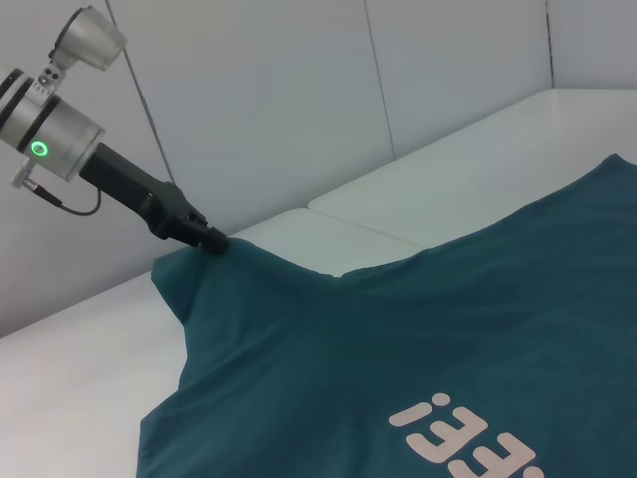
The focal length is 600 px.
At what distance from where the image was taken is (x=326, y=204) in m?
0.944

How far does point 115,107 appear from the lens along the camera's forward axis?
32.21 inches

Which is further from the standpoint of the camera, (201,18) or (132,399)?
(201,18)

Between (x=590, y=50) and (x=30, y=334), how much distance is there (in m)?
1.024

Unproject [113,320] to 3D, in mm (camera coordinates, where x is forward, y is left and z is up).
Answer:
(758, 263, -98)

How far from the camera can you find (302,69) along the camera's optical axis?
36.96 inches

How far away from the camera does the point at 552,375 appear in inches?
18.07

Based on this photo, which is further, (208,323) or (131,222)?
(131,222)

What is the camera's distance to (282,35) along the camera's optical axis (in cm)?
90.9

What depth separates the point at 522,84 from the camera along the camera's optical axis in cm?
117.3

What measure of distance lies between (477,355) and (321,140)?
0.565 m

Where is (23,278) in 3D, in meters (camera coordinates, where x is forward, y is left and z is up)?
(0.818, 0.404, -0.049)

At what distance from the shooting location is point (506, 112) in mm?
1150

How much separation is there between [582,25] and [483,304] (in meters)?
0.750

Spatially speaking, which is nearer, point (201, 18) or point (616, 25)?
point (201, 18)

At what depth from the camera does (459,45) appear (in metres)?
1.075

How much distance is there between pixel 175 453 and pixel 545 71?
1.027 meters
